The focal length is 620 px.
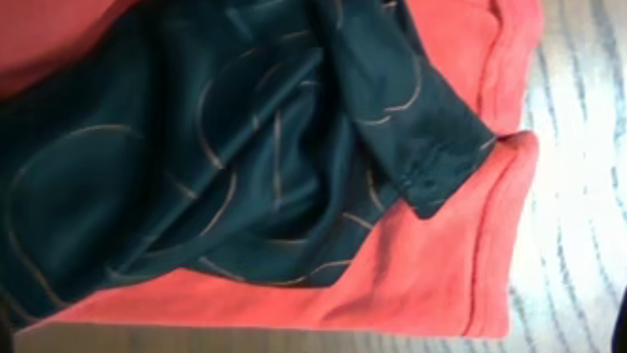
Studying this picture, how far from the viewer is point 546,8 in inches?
9.35

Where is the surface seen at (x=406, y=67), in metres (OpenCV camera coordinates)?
(0.033, -0.039, 0.219)

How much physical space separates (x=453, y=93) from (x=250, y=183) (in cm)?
8.2

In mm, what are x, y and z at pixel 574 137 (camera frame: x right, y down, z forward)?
(107, -16, 252)

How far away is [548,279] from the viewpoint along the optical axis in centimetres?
26.6

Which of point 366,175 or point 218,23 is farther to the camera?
point 366,175

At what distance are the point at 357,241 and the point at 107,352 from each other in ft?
0.361

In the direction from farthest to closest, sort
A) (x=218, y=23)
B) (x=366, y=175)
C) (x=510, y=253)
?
(x=510, y=253)
(x=366, y=175)
(x=218, y=23)

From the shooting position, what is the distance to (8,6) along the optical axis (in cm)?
21.5

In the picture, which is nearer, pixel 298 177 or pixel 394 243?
pixel 298 177

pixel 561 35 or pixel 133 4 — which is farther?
pixel 561 35

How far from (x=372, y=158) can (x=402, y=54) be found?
0.040 metres

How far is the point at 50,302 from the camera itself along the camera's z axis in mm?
219

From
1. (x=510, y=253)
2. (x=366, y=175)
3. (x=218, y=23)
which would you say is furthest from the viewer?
(x=510, y=253)

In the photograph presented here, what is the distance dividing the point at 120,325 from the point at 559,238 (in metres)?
0.184

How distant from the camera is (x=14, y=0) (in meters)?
0.214

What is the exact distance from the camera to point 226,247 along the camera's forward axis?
236mm

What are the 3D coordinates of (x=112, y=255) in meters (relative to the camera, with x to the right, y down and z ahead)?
(-0.068, 0.026, 0.212)

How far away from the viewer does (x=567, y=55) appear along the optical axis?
0.243m

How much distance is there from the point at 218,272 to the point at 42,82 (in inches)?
3.77

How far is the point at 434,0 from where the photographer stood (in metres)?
0.230

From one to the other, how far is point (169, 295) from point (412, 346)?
103 millimetres

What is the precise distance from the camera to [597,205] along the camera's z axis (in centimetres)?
26.0
